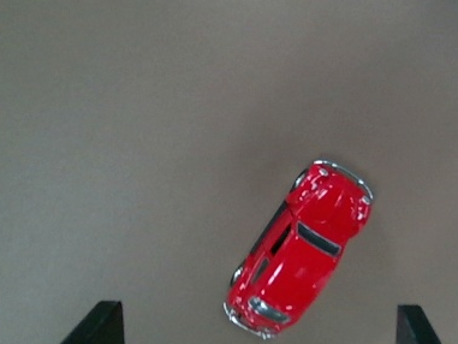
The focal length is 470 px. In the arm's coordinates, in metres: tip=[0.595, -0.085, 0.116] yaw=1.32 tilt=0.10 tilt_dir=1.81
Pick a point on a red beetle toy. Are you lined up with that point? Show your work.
Red beetle toy: at (292, 261)
Spot straight below the gripper: (257, 228)
Gap right in the picture ≈ 0.019 m
Gap up in the picture ≈ -0.012 m
Picture right, in the arm's axes = (cos(yaw), sin(yaw)) = (cos(1.32), sin(1.32)) = (0.248, 0.969)
Picture up, in the arm's axes = (-sin(yaw), cos(yaw)) = (-0.969, 0.248)
Move = gap right * picture right + gap up * picture up = 0.019 * (0.248, 0.969) + (-0.012) * (-0.969, 0.248) = (0.016, 0.015) m
New position = tip + move = (0.595, -0.085) + (0.016, 0.015) = (0.611, -0.070) m
Length of the move = sqrt(0.016^2 + 0.015^2) = 0.022 m
Lined up (within 0.02 m)? 0.022 >= 0.02, so no
